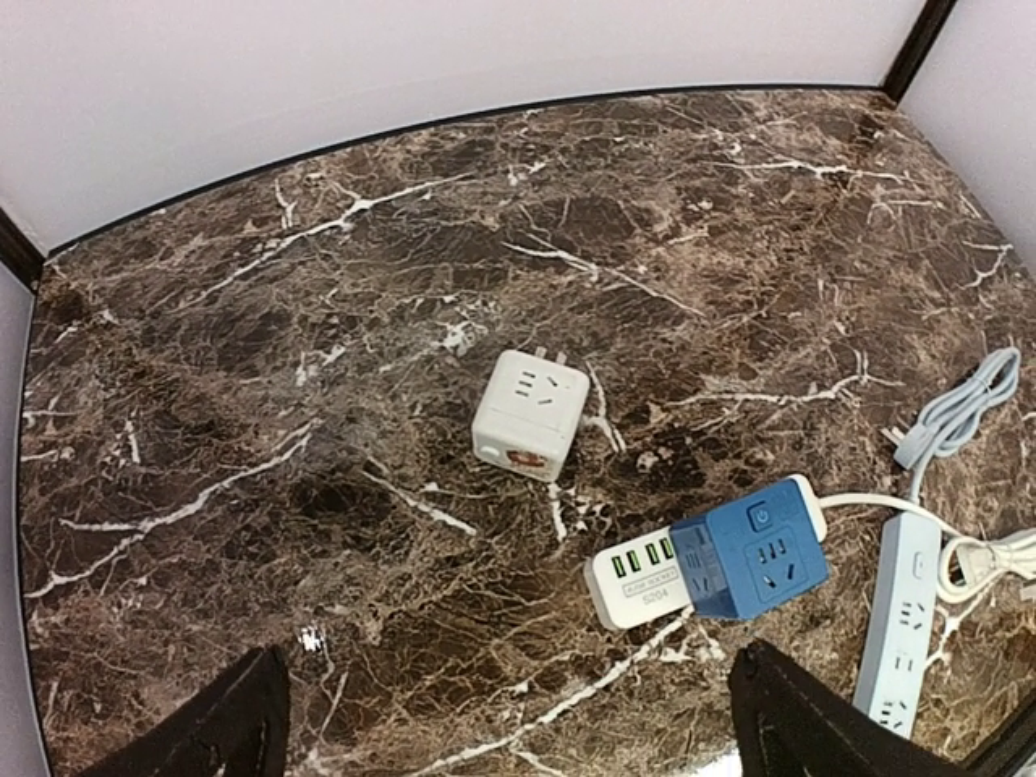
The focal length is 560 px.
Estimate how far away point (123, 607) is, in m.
0.308
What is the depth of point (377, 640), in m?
0.312
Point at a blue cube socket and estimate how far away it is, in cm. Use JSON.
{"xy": [750, 554], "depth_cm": 24.8}
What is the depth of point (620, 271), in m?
0.431
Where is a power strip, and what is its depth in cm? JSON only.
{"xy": [891, 679], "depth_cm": 27.1}
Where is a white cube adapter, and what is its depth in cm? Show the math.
Location: (530, 408)
Edges: (509, 468), (548, 362)
Size in pixels = √((548 - 509)² + (468 - 362)²) = 113 px
Real size ≈ 6.9 cm
Depth = focal length × real size / size in pixels = 560 × 6.9 / 113 = 34.2 cm
